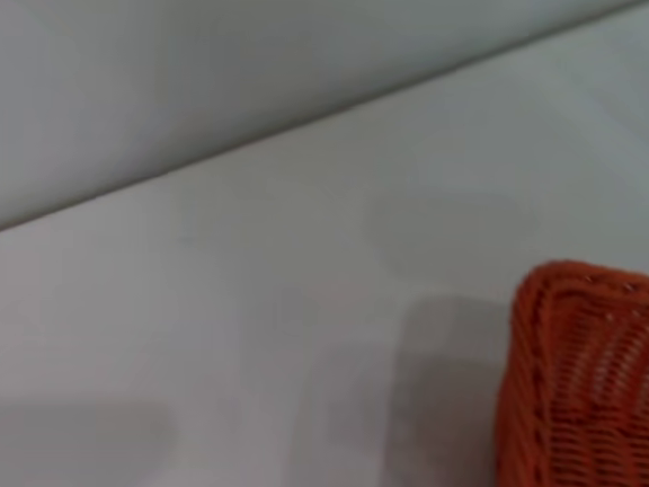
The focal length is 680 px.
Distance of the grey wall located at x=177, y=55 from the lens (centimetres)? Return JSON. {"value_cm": 36}
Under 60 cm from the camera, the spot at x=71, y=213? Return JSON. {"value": true}
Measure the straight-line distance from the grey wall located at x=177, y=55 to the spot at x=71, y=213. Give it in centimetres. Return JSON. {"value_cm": 11}
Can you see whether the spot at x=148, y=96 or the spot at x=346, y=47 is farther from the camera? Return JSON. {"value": "spot at x=346, y=47"}
